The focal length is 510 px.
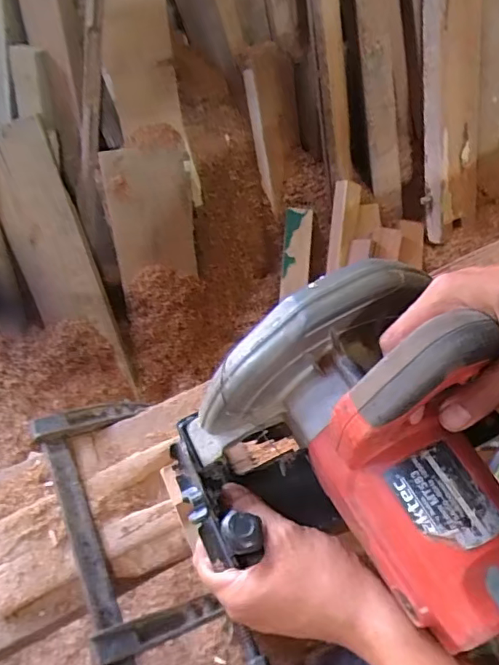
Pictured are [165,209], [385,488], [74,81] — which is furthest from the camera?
[165,209]

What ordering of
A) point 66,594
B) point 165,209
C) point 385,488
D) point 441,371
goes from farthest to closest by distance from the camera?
point 165,209
point 66,594
point 385,488
point 441,371

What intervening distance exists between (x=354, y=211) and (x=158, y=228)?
20.24 inches

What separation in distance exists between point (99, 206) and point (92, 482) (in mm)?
782

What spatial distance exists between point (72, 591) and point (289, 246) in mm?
1023

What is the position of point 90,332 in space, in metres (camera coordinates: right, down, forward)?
(-0.397, -0.001, 1.275)

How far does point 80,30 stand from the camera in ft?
3.55

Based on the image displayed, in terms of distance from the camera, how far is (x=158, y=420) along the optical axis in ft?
2.30

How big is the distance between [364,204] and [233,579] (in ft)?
3.85

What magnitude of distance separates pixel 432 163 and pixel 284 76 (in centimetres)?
43.4

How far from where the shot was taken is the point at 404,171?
1375 mm

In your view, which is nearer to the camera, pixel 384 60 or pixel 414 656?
pixel 414 656

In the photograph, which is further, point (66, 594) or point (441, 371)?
point (66, 594)

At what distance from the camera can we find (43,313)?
1.31m

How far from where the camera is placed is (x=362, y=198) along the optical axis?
1354 mm

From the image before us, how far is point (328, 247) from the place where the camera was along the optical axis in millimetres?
1351

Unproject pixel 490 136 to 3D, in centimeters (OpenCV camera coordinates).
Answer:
(63.2, -51.3, 133.5)

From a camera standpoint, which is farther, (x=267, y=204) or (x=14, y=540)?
(x=267, y=204)

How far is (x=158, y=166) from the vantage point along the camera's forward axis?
1.25 metres

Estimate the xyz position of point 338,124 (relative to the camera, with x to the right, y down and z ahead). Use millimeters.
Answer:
(218, -511, 1250)

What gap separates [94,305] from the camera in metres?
1.28

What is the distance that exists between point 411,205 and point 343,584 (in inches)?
48.17

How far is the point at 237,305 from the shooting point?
4.602 ft
